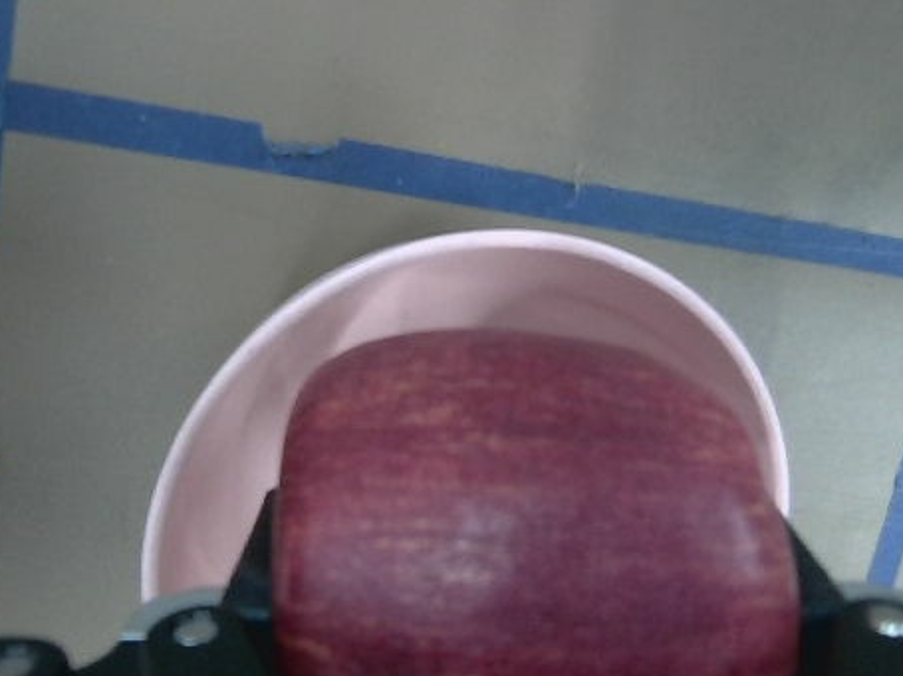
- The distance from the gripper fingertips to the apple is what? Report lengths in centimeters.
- Estimated at 5 centimetres.
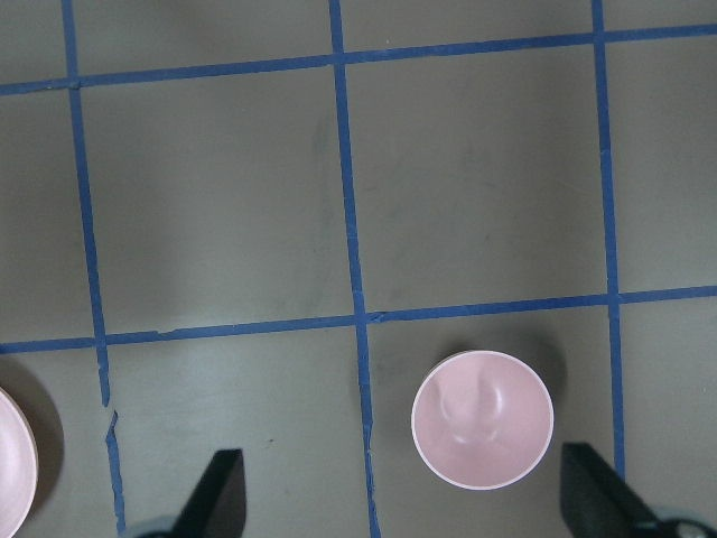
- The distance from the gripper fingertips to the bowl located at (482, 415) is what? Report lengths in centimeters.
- Estimated at 35 centimetres.
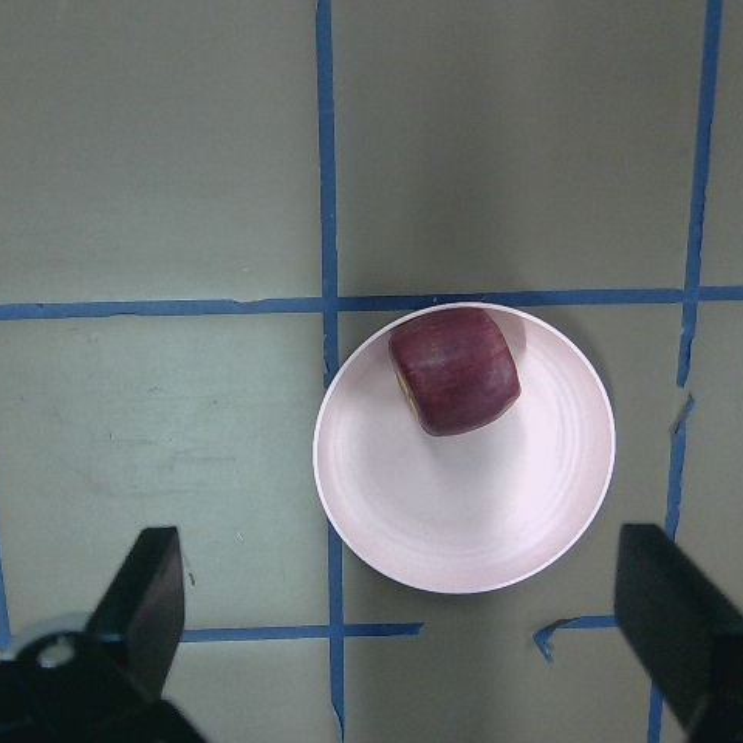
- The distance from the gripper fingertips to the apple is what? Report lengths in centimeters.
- Estimated at 26 centimetres.
